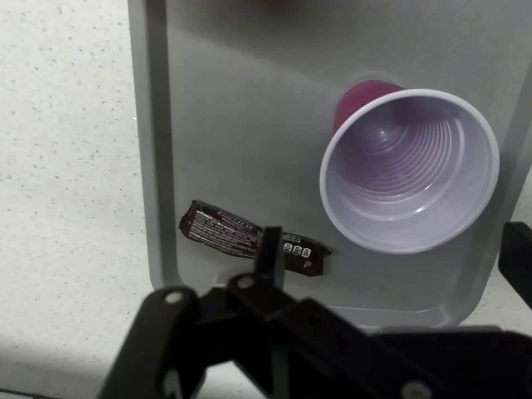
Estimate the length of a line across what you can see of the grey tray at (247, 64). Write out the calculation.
Real span ≈ 30.4 cm
Edges: (142, 163), (530, 163)
Span in the image = 530 − 142 = 388 px
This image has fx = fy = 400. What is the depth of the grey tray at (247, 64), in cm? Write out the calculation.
Depth = focal length × real span ÷ span in the image = 400 × 30.4 ÷ 388 = 31.3 cm
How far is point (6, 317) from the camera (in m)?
0.395
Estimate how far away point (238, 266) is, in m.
0.375
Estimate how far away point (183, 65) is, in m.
0.295
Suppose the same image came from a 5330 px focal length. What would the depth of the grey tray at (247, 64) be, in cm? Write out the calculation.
Depth = focal length × real span ÷ span in the image = 5330 × 30.4 ÷ 388 = 417.6 cm
